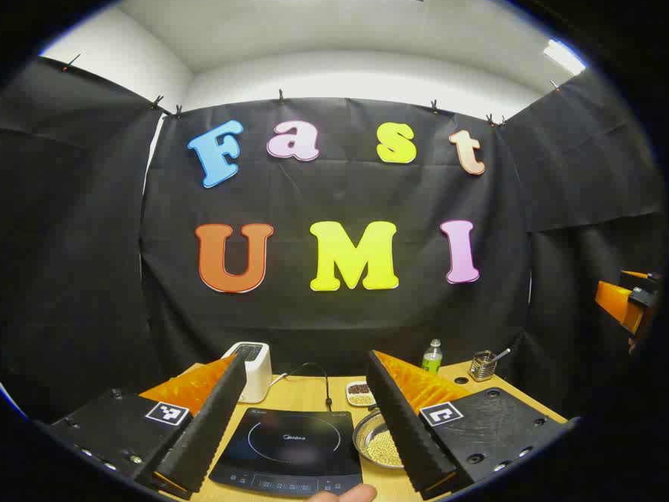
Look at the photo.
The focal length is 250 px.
Camera-to-spot at pixel (297,142) range in cm? Round it. Leave out the unit.

91

What is the distance between the camera and the spot at pixel (195,280) in cm? Round it. Leave out the unit.

80

Compute the depth of the spot at pixel (449,263) in camera coordinates. (Unit: cm) Round it. Leave out the unit.

90

distance camera the spot at pixel (396,234)
(Unit: cm) Round it. Leave out the unit.

92

From the spot at pixel (406,108), how far is the spot at pixel (494,247) in cm? Round it. Leave out the unit.

87

